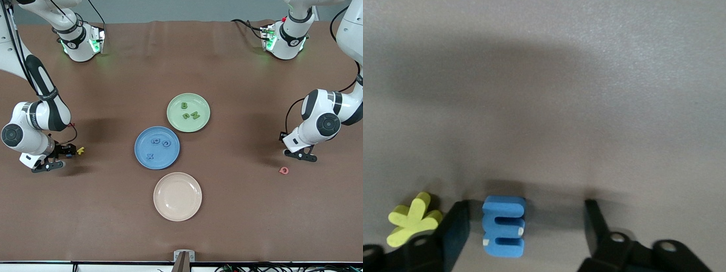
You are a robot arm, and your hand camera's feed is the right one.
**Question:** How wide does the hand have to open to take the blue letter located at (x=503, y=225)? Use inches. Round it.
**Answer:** Around 1 inch, I'd say.

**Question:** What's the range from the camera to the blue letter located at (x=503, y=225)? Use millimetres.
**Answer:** It's 147 millimetres away.

